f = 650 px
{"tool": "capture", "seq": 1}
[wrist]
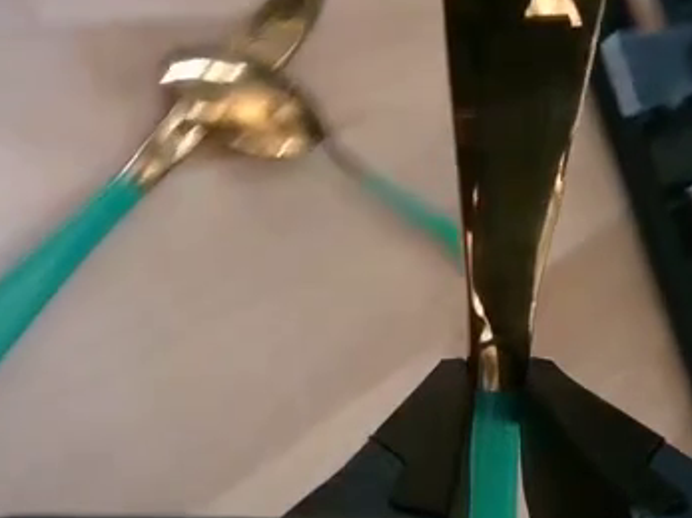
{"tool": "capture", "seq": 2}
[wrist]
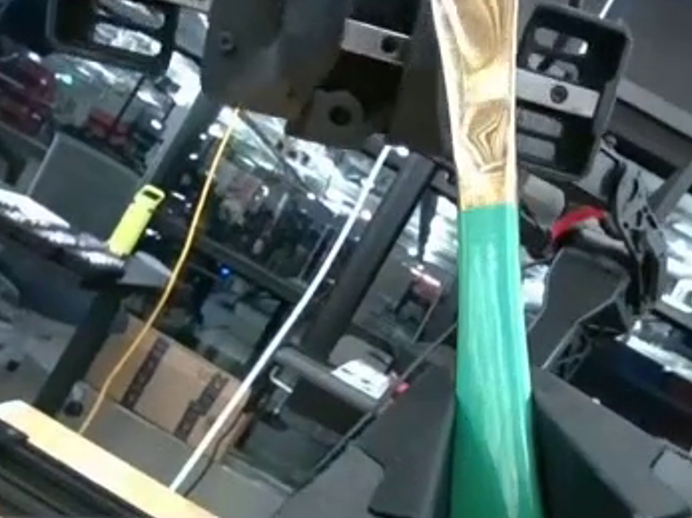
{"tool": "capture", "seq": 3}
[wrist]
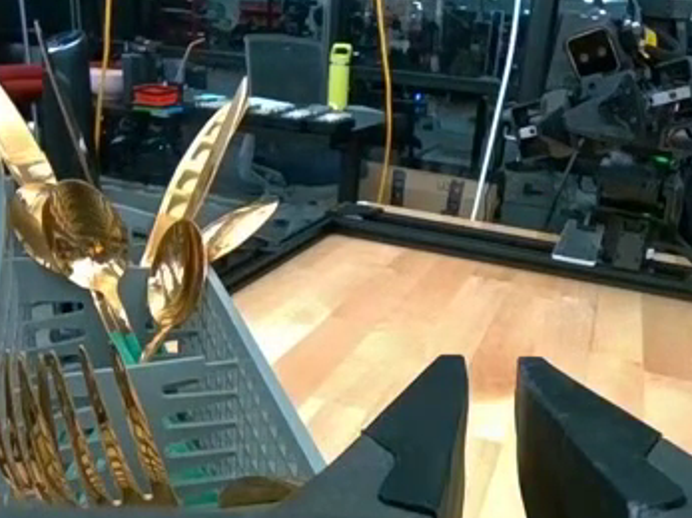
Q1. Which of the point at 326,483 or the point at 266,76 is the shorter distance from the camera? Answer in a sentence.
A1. Of the point at 326,483 and the point at 266,76, the camera is closer to the point at 326,483.

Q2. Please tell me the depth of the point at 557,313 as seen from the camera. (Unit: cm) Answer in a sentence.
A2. From where the picture was taken, the point at 557,313 is about 63.5 cm away.

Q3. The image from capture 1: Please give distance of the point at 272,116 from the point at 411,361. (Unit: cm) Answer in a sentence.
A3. A string stretched from the point at 272,116 to the point at 411,361 would measure 10.6 cm.

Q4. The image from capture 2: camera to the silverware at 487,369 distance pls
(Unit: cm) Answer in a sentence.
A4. The picture puts the silverware at 487,369 at a depth of 9.1 cm.

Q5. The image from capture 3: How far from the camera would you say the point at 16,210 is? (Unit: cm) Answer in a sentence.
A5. Measured from the camera, the point at 16,210 is 30.7 cm away.

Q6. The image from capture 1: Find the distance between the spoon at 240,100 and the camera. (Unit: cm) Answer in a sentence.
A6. Judging by eye, the spoon at 240,100 is 21.7 cm from the camera.

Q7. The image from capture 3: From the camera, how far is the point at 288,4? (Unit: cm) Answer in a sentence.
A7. Looking through the camera, the point at 288,4 is about 358.6 cm away.

